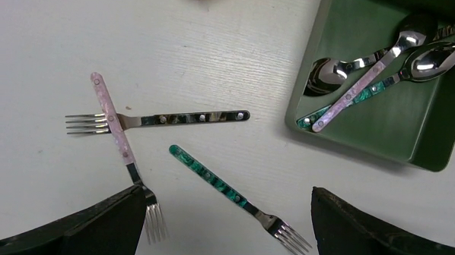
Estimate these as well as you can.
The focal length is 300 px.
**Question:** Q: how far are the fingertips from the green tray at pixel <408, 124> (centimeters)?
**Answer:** 33.1 cm

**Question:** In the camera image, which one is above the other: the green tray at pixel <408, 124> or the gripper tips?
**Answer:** the green tray at pixel <408, 124>

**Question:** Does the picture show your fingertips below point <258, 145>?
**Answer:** yes

